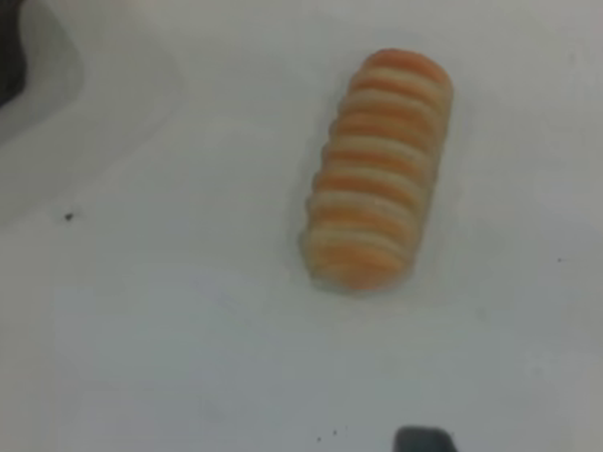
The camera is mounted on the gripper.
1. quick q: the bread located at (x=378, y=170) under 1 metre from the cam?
yes
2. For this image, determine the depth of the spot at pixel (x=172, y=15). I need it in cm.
56.9 centimetres or so.
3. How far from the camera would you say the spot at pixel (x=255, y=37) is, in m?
0.560 metres, roughly.
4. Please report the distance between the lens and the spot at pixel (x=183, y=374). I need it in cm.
Looks like 45.9 centimetres.
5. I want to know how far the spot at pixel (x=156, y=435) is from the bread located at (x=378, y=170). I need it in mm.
179 millimetres or so.
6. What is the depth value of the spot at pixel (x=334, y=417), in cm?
44.8 centimetres.
